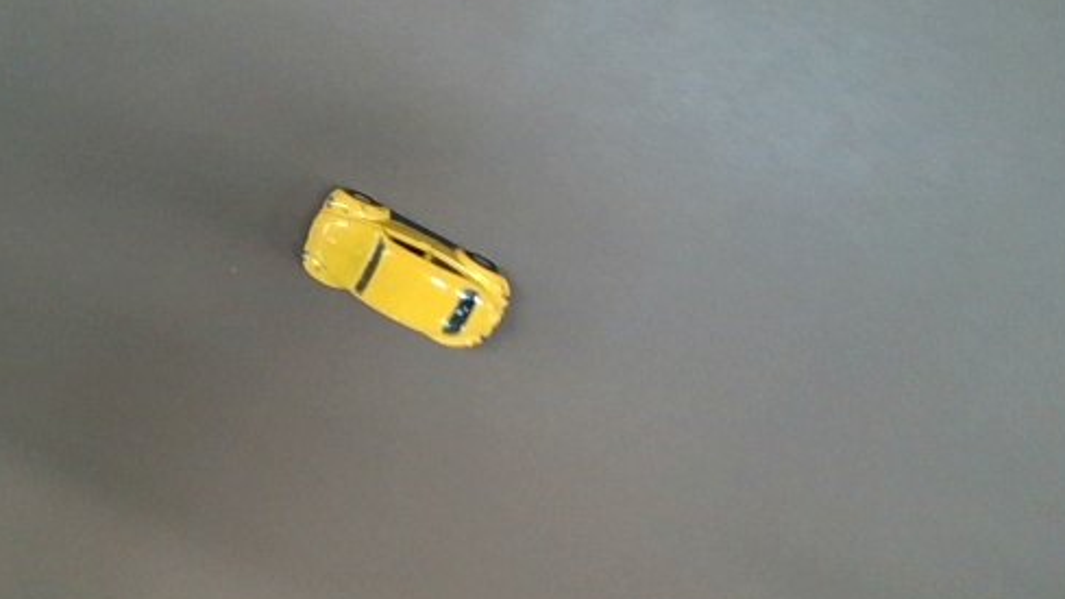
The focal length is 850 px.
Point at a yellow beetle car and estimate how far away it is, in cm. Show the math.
Location: (419, 279)
Opposite edges: (312, 222), (500, 320)
Size in the image = √((500 − 312)² + (320 − 222)²) = 212 px
Real size ≈ 10.3 cm
Depth = focal length × real size / size in the image = 850 × 10.3 / 212 = 41.3 cm
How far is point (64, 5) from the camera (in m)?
0.423
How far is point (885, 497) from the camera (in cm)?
44.0
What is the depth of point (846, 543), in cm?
45.0
